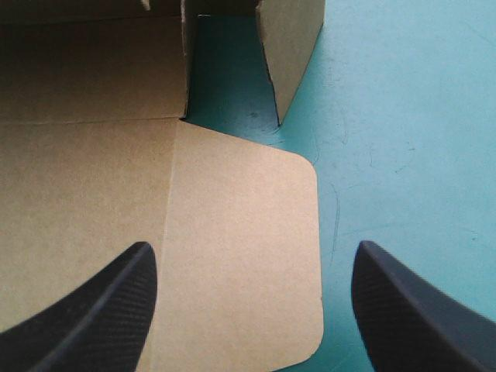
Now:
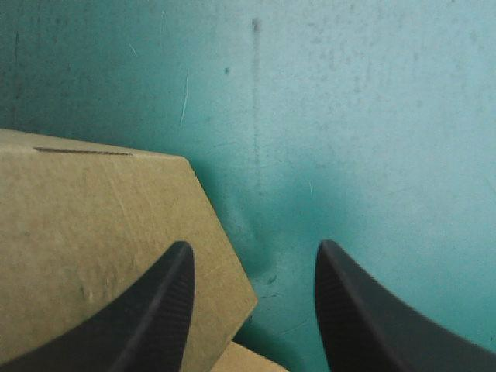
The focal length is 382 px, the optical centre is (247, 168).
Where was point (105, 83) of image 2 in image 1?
out of view
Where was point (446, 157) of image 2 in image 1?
[430, 12]
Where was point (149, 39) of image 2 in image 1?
out of view
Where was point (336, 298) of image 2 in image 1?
on the gripper
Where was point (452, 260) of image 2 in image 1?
[453, 88]
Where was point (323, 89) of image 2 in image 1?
out of view
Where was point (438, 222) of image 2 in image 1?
[433, 60]
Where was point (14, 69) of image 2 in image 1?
out of view
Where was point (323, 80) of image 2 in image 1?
out of view
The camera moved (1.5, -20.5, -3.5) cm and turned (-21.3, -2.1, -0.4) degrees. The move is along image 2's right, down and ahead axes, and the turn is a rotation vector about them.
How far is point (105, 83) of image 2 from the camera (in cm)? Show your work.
In image 1: out of view, so can't triangulate
Estimated depth ~ 29.6 cm
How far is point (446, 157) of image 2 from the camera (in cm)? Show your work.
In image 1: (430, 12)
Lens distortion: small
Corrected for the turn = (430, 12) rotated by (21.3, 2.1, 0.4) degrees = (504, -199)
Disparity in y = -199 - 157 = -356 px
Pixels from centre = -199 - 168 = -367 px
Depth = (focal length * move down - pixels from centre * move ahead) / disparity = (382 * (-20.5) - (-367) * (-3.5)) / (-356) = (-7831 - 1284.5) / (-356) = -9115.5 / (-356) = 25.6 cm
